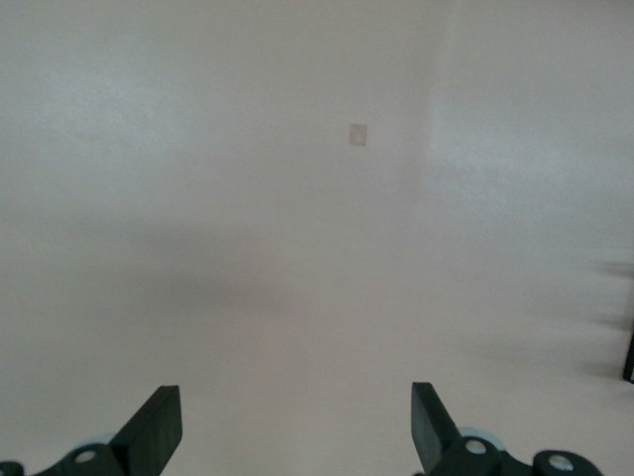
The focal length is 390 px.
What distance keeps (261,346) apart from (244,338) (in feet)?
0.093

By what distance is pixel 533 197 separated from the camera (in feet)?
1.759

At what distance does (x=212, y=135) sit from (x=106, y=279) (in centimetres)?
26.7

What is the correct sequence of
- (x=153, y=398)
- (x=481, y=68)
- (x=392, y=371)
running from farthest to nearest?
(x=392, y=371) → (x=481, y=68) → (x=153, y=398)

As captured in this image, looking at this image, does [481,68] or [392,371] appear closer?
[481,68]

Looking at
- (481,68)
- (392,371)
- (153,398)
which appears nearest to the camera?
(153,398)

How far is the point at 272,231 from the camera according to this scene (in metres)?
0.560

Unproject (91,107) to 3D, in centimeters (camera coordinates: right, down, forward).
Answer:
(-31.8, -18.4, 55.2)

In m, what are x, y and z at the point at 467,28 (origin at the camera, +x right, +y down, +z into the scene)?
(0.199, -0.277, 0.515)

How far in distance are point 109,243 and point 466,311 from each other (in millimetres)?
530

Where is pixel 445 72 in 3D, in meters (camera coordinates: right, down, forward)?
(0.172, -0.223, 0.523)

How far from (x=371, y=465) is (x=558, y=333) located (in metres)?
0.345

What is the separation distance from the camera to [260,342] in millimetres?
581

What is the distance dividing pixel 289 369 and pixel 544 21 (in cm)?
59.5

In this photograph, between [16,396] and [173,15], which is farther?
[16,396]

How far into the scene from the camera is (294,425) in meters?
0.594

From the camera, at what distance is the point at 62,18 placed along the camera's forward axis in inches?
21.27

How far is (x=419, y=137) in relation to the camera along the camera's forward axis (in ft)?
1.754

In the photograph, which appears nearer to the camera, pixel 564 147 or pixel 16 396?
pixel 564 147

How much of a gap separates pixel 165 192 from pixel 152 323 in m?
0.198

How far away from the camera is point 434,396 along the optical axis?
5.23 inches

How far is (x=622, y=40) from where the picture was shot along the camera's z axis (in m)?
0.507

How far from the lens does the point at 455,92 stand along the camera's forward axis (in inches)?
20.68
